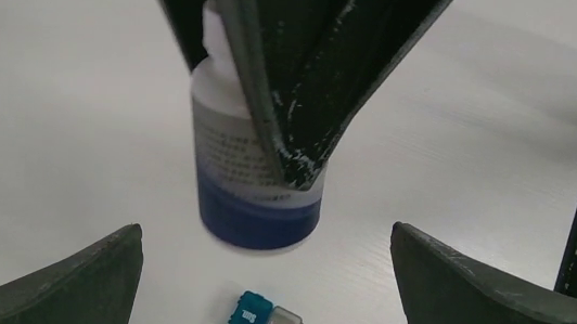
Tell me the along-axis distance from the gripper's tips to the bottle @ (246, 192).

0.8 cm.

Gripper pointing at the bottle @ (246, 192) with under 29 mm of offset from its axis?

Yes.

